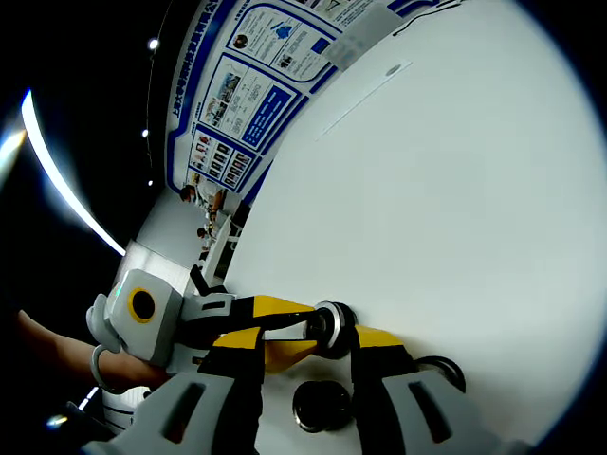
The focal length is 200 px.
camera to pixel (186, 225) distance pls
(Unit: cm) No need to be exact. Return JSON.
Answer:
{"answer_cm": 384}
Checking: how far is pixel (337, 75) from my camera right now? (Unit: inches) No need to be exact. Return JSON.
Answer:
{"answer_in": 61}
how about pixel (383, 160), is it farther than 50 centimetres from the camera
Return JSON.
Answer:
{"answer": false}
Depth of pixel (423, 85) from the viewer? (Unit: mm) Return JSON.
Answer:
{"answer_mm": 175}
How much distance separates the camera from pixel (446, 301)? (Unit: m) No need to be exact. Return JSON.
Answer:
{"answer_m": 0.08}
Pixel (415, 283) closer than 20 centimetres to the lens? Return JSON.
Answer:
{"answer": true}
